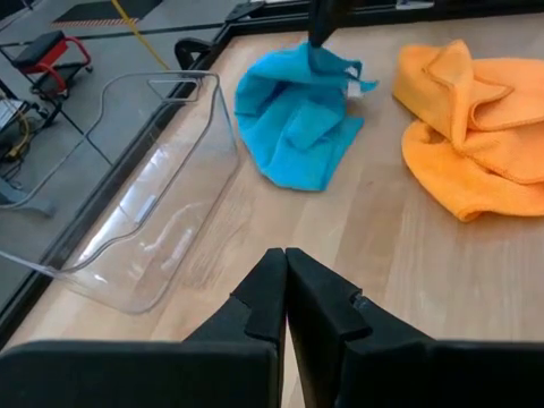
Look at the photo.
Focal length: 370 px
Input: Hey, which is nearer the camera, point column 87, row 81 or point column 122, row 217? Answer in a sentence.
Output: Of point column 87, row 81 and point column 122, row 217, the shallower in depth is point column 122, row 217.
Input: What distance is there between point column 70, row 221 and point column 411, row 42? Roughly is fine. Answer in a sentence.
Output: Point column 70, row 221 and point column 411, row 42 are 507 mm apart.
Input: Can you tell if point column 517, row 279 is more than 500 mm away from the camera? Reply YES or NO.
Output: NO
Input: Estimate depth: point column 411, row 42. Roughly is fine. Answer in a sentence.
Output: Point column 411, row 42 appears at a camera distance of 516 mm.
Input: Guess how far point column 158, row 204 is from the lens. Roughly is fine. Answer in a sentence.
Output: From the lens, point column 158, row 204 is about 344 mm away.
